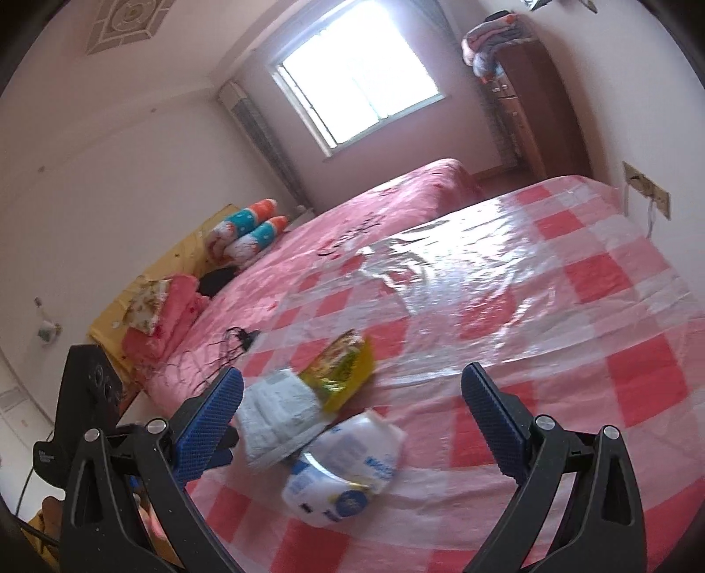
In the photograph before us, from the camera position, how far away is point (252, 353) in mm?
445

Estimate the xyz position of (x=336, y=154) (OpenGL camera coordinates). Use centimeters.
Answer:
(-19.9, 149.0, -269.8)

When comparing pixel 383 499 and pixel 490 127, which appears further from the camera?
pixel 490 127

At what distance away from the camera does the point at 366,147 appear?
253.1 cm

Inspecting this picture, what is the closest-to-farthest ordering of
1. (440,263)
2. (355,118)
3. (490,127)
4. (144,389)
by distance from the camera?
(440,263) → (144,389) → (490,127) → (355,118)

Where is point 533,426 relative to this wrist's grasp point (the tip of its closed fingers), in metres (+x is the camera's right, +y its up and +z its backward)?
(0.054, -0.005, 0.066)

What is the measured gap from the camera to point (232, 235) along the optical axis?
200.6 centimetres

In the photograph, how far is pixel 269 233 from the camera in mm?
2226

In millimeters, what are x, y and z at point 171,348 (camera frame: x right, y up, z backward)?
(-1149, -356, -1400)

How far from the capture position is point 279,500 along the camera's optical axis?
0.174 metres

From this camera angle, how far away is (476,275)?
0.918 feet

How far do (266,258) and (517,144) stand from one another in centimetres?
217.8

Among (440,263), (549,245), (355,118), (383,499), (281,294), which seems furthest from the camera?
(355,118)

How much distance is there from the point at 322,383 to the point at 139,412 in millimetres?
1753

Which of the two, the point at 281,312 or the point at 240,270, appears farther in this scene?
the point at 240,270

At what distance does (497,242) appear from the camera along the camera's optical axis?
302 millimetres

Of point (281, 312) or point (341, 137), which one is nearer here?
point (281, 312)

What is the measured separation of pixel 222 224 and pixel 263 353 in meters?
1.914

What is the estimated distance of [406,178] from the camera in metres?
1.526

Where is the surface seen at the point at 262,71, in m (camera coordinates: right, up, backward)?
(-1.059, 2.530, -2.214)

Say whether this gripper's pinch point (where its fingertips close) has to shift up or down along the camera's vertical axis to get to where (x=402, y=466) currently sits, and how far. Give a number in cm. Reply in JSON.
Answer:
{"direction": "down", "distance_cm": 8.3}

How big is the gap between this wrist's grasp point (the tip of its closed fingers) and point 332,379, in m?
0.119

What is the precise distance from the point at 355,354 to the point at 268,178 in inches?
130.06

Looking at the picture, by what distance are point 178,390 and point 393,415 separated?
95.4cm

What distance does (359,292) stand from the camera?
0.410 meters

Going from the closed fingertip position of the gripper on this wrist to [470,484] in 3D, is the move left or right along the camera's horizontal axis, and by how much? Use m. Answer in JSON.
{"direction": "right", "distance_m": 0.068}

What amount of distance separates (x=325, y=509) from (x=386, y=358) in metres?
0.156
